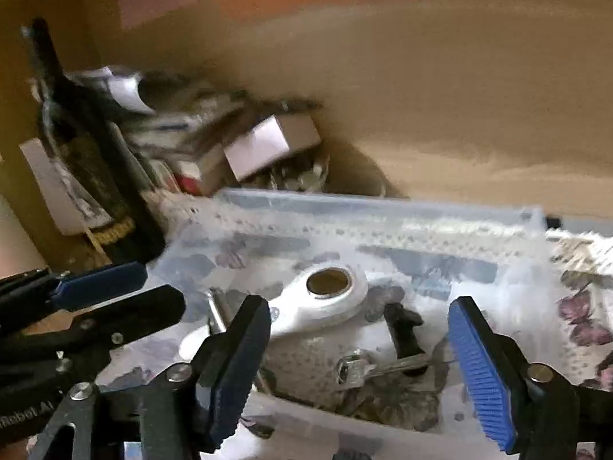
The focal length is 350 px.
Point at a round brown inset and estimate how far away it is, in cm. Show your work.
Position in the image: (326, 283)
Edge pixels: (307, 289), (350, 277)
Size in pixels = √((350 − 307)² + (289 − 277)²) = 45 px
True size ≈ 3.1 cm
Distance = focal length × true size ÷ size in pixels = 350 × 3.1 ÷ 45 = 24.1 cm
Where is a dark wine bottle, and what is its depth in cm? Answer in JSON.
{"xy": [79, 141], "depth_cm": 24.5}
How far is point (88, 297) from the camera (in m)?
0.143
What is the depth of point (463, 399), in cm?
19.7
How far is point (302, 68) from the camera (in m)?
0.334
